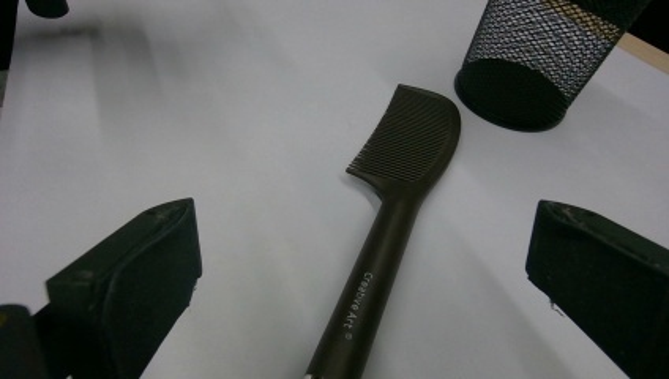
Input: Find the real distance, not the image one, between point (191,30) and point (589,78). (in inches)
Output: 11.9
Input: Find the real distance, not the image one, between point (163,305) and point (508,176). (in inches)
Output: 8.0
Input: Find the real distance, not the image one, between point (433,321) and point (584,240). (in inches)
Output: 3.6
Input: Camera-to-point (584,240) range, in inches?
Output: 2.9
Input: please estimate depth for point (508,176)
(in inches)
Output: 8.3
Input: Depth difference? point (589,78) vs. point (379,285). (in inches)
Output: 3.0
